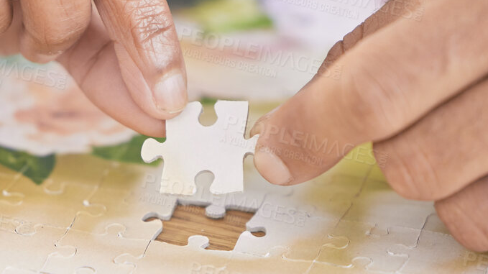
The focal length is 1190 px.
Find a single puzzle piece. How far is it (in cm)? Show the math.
Pixel: (202, 149)
Opposite edges: (144, 162), (246, 129)
Apparent size = √((246 - 144)² + (162 - 129)²) = 107 px
True size ≈ 2.6 cm
Distance from the camera = focal length × true size / apparent size = 1190 × 2.6 / 107 = 28.9 cm
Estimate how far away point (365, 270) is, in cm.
28.4
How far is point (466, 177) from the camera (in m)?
0.272
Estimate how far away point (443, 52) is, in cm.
25.7
